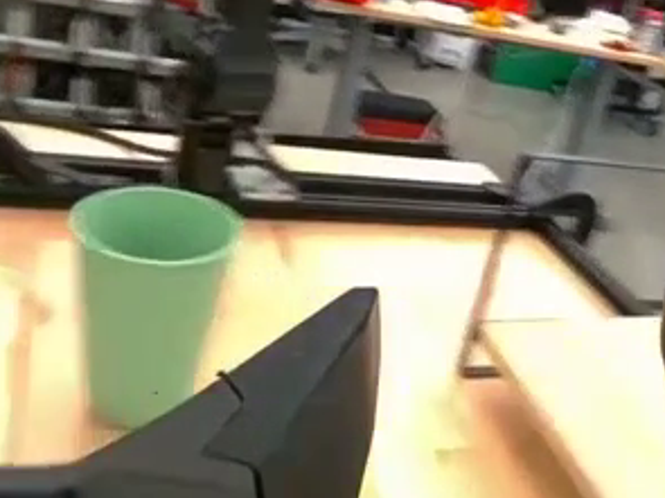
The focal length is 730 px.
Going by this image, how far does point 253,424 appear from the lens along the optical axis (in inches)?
2.65

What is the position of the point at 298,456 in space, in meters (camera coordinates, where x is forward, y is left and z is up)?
(0.070, 0.003, -0.019)

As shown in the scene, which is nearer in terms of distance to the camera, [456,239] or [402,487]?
[402,487]

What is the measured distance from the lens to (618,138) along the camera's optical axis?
412.5 cm

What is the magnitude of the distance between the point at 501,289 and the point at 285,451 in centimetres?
62.7

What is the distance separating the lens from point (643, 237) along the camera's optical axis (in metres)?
3.008

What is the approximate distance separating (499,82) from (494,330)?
14.391 feet

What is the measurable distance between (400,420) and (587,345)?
151 mm

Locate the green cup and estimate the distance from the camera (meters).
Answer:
(154, 312), 0.397 meters

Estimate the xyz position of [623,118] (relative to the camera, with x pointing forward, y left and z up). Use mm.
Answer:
(4357, -1845, 824)

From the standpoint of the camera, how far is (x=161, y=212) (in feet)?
1.470

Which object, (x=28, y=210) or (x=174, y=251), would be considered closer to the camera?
(x=174, y=251)

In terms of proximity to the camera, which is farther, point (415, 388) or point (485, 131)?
point (485, 131)

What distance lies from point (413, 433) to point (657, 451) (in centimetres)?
15.4

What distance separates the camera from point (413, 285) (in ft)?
2.127

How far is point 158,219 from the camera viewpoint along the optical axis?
44.8 centimetres

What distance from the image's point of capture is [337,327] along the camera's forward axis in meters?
0.090

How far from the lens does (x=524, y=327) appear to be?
53.2 cm
